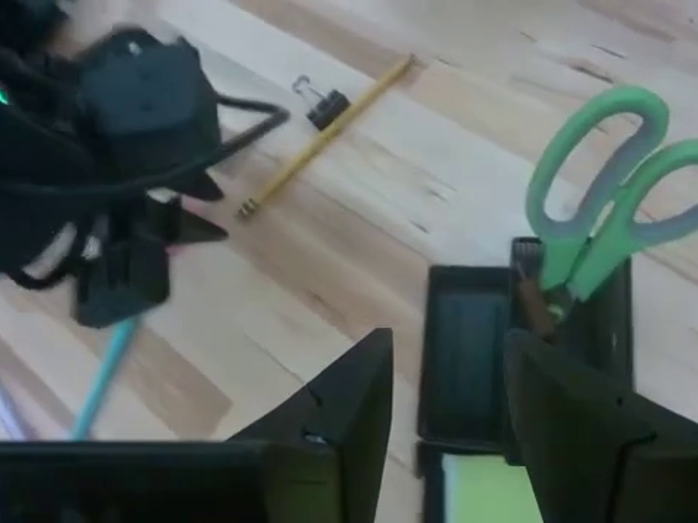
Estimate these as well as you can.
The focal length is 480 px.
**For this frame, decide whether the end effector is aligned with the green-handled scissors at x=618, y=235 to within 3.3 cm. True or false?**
False.

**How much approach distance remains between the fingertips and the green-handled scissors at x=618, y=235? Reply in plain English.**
The fingertips would draw level with the green-handled scissors at x=618, y=235 after a forward move of 0.090 m.

